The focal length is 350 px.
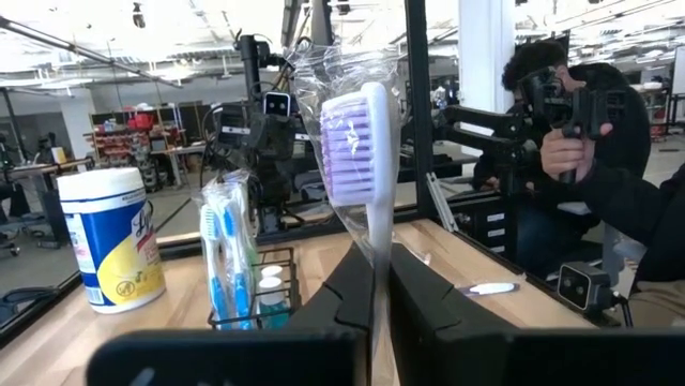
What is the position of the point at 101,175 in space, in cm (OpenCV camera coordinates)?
(-35.4, -3.1, 49.7)

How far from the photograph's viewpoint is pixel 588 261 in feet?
4.12

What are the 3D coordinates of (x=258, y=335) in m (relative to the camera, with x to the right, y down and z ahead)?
(-0.009, 0.014, 0.035)

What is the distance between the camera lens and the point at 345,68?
0.313 feet

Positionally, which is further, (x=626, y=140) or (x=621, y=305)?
(x=626, y=140)

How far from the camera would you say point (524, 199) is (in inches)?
33.81

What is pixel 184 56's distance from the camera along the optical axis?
14.549 feet

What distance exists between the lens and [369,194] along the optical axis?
0.296 ft

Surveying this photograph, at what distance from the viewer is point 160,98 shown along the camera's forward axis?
4524mm

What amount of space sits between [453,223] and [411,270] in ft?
2.14

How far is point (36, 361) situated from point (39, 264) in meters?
3.46

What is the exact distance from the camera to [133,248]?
20.53 inches

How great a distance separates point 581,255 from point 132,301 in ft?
4.54

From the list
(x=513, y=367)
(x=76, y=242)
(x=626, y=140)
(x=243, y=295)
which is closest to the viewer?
(x=513, y=367)

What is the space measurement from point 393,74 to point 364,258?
1.95 inches

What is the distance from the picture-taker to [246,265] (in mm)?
311

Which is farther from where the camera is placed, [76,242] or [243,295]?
[76,242]

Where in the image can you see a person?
(605,161)

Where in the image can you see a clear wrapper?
[362,128]
